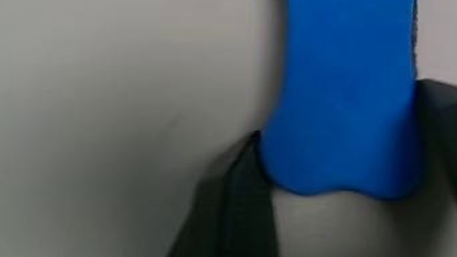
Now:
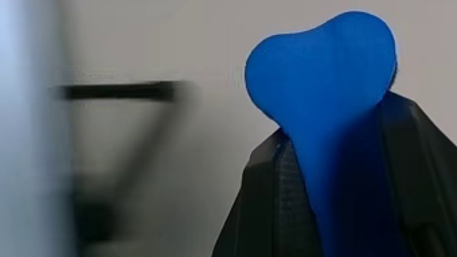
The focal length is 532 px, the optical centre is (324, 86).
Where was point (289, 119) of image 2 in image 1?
moved
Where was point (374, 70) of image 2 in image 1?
moved
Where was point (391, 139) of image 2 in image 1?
on the gripper
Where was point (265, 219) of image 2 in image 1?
on the gripper
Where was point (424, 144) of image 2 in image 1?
on the gripper
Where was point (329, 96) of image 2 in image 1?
moved
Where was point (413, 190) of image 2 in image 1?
on the gripper
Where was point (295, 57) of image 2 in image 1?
moved
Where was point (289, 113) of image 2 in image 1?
moved
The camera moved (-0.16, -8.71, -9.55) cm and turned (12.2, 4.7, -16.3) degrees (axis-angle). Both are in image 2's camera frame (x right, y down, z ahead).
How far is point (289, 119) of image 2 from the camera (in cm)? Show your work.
Match in image 1: it moved, so can't triangulate
Depth by eye ≈ 12.6 cm
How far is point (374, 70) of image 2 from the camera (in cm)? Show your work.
Match in image 1: it moved, so can't triangulate
Depth by eye ≈ 13.1 cm
